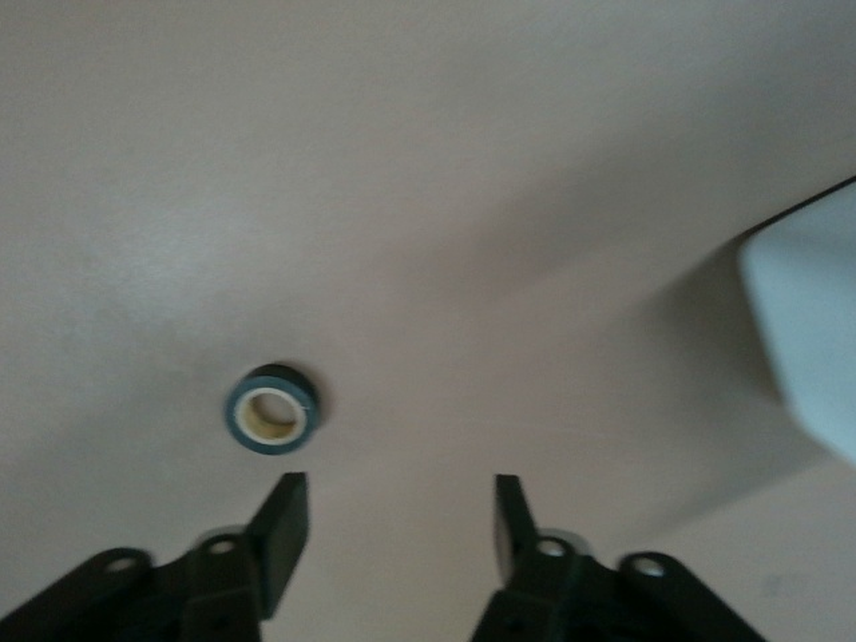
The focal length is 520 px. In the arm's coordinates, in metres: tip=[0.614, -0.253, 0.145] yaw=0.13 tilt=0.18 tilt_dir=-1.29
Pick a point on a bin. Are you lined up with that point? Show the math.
Bin: at (811, 323)
Spot straight below the gripper: (407, 363)
Offset right in the picture ≈ 0.203 m
Offset up in the picture ≈ 0.035 m
Picture right, in the arm's axes = (cos(yaw), sin(yaw)) = (cos(0.13), sin(0.13)) = (0.992, 0.130)
Picture up, in the arm's axes = (-sin(yaw), cos(yaw)) = (-0.130, 0.992)
Move = offset right · picture right + offset up · picture up = 0.203 · (0.992, 0.130) + 0.035 · (-0.130, 0.992) = (0.197, 0.061) m
Target = tip + move = (0.614, -0.253) + (0.197, 0.061) = (0.811, -0.192) m
Length of the move = √(0.197² + 0.061²) = 0.206 m
Lined up (within 0.02 m)? 0.206 ≥ 0.02, so no
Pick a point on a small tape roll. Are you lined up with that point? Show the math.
Small tape roll: at (273, 409)
Spot straight below the gripper: (407, 363)
Offset right in the picture ≈ -0.083 m
Offset up in the picture ≈ -0.027 m
Picture right, in the arm's axes = (cos(yaw), sin(yaw)) = (cos(0.13), sin(0.13)) = (0.992, 0.130)
Picture up, in the arm's axes = (-sin(yaw), cos(yaw)) = (-0.130, 0.992)
Move = offset right · picture right + offset up · picture up = -0.083 · (0.992, 0.130) + (-0.027) · (-0.130, 0.992) = (-0.079, -0.038) m
Target = tip + move = (0.614, -0.253) + (-0.079, -0.038) = (0.535, -0.291) m
Length of the move = √((-0.079)² + (-0.038)²) = 0.088 m
Lined up (within 0.02 m)? 0.088 ≥ 0.02, so no
